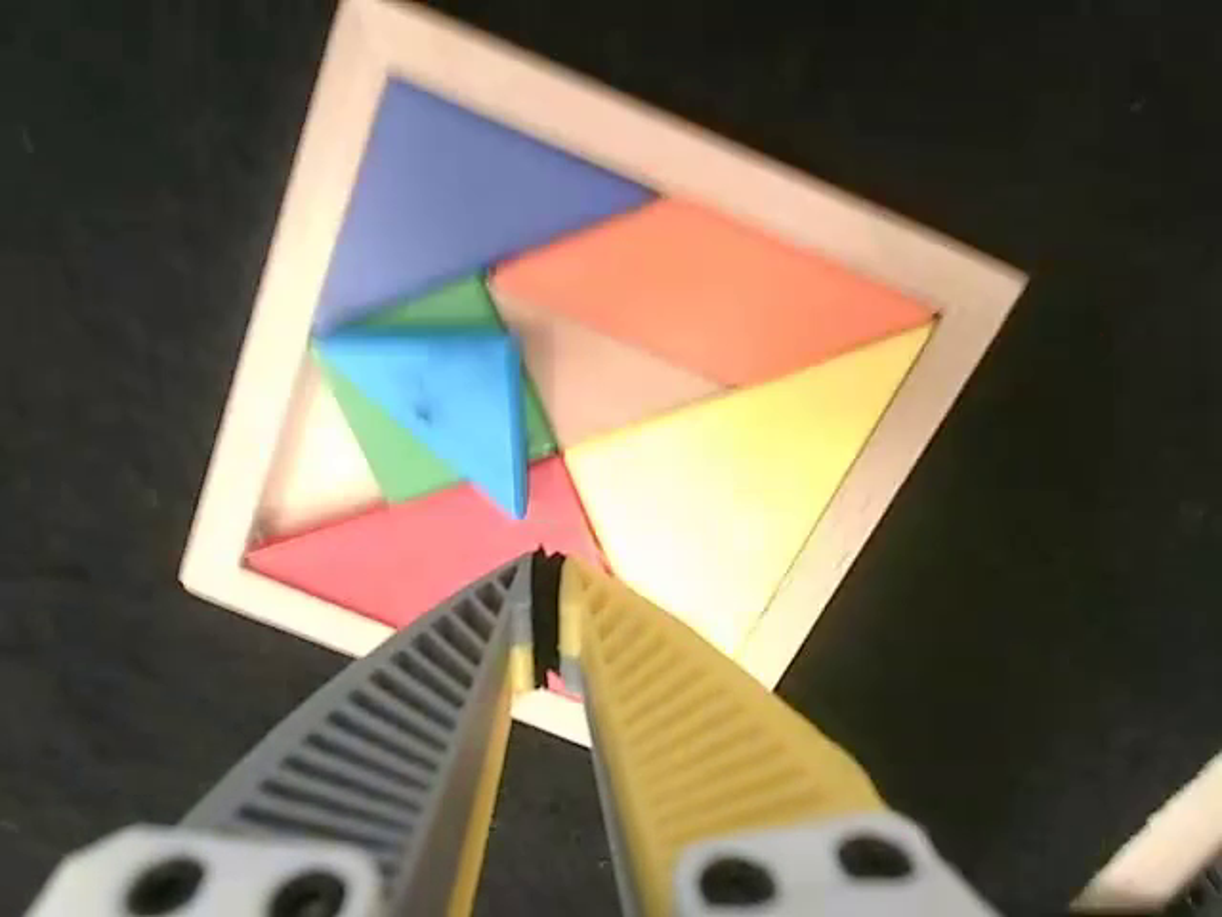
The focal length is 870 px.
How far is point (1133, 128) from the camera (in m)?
0.147
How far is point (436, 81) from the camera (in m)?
0.151
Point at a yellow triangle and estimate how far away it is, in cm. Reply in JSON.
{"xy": [707, 495], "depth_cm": 16.5}
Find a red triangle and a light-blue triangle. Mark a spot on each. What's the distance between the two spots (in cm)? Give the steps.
Red triangle: pixel (388, 562), depth ≈ 17.3 cm
Light-blue triangle: pixel (447, 383), depth ≈ 15.6 cm
Difference across the image ≈ 3.7 cm
Depth difference = 17.3 - 15.6 = 1.7 cm
Total distance = √(difference across the image² + depth difference²) = √(3.7² + 1.7²) = 4.1 cm
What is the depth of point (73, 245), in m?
0.167
